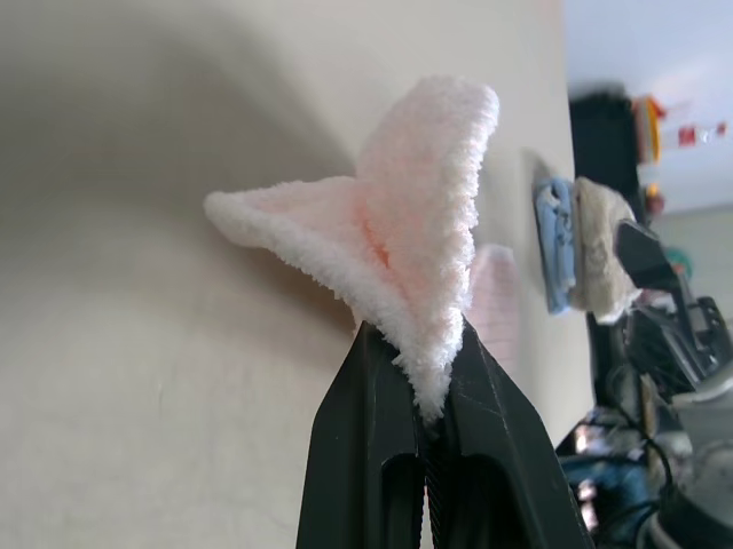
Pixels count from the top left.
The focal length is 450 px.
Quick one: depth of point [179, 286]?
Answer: 0.148 m.
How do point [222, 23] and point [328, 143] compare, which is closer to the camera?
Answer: Point [222, 23].
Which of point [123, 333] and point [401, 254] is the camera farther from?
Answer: Point [123, 333].
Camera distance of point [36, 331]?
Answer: 0.114 m.
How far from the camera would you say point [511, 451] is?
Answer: 0.058 m.
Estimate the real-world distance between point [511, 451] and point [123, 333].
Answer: 0.117 m.
